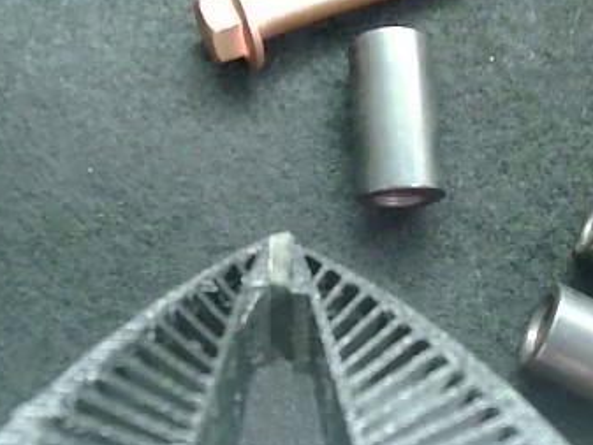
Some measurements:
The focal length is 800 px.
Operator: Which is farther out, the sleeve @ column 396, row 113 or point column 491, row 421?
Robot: I think the sleeve @ column 396, row 113.
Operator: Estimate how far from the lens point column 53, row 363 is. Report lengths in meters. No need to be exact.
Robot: 0.16m.
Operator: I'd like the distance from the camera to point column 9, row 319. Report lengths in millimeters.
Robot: It's about 163mm away.
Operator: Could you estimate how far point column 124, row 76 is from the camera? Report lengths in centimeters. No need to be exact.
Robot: Approximately 17cm.
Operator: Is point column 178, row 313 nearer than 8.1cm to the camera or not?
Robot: no
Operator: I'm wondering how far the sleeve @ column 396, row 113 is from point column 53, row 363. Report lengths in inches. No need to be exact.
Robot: Approximately 3in.
